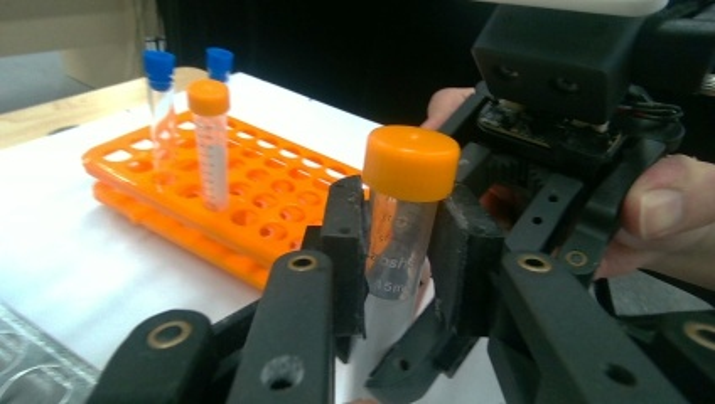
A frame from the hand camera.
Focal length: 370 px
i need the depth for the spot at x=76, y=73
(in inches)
68.3
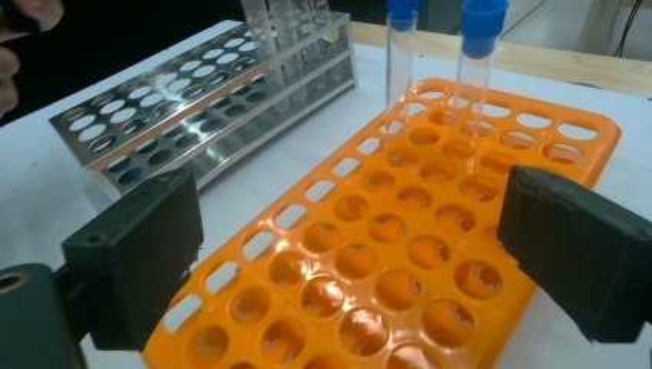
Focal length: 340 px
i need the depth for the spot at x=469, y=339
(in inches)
4.6
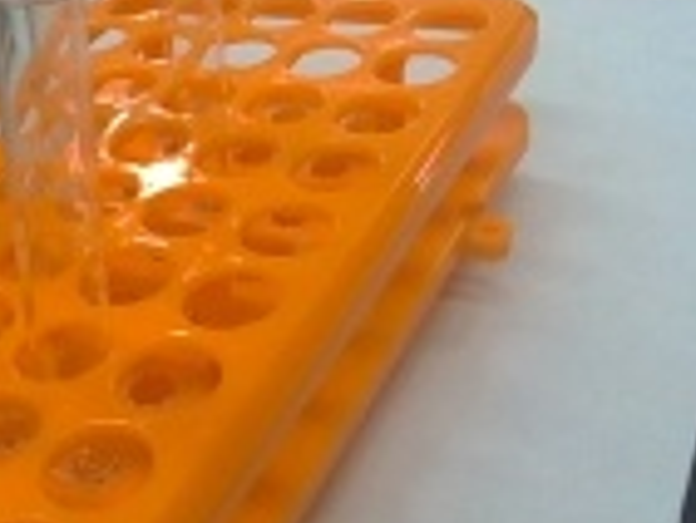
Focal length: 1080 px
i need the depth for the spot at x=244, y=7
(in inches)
11.7
